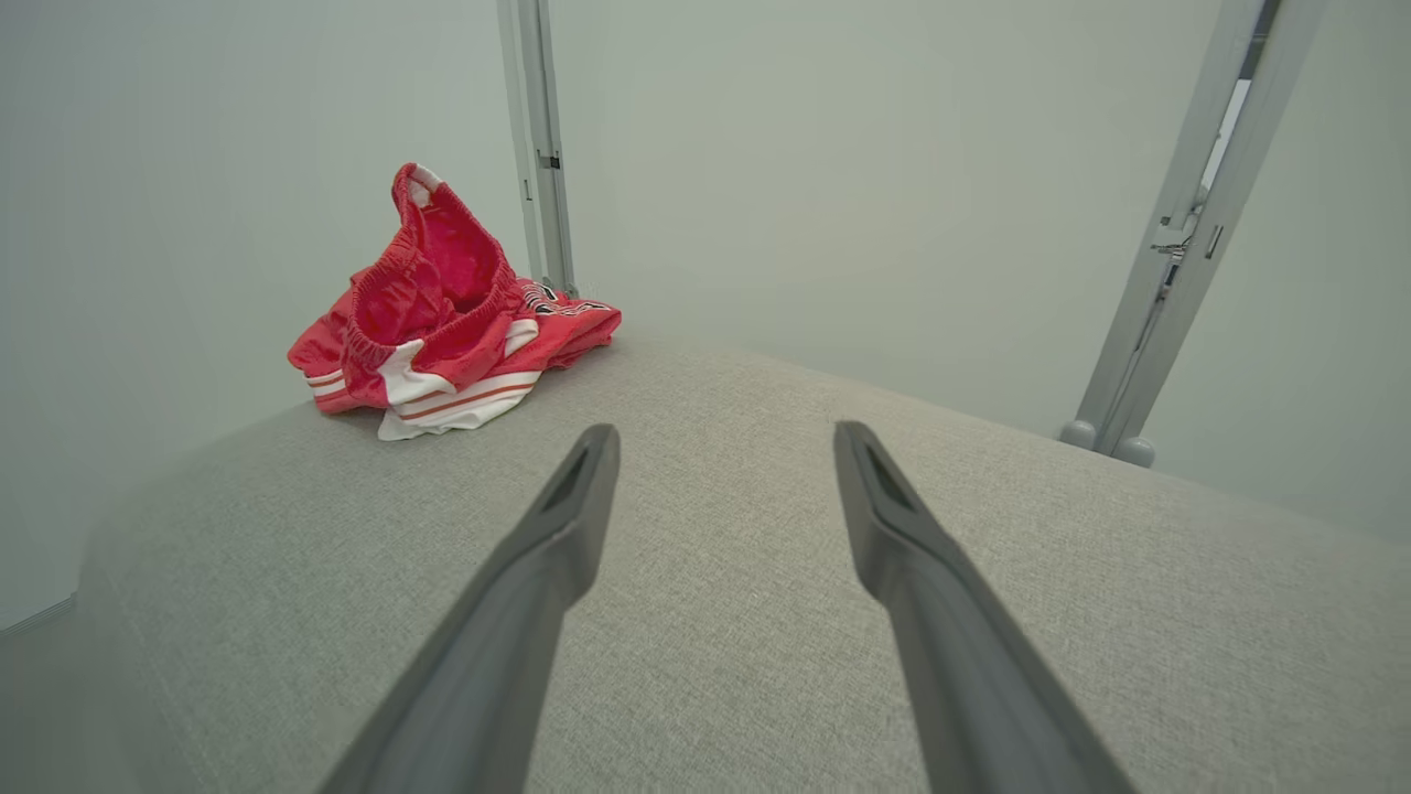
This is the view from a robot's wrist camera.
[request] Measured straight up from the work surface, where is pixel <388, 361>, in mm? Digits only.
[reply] 66
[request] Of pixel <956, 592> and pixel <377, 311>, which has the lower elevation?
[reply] pixel <377, 311>
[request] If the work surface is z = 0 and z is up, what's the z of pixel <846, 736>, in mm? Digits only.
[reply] 0
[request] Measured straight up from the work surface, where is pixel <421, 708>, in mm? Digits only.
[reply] 170
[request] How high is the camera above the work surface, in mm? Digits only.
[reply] 226
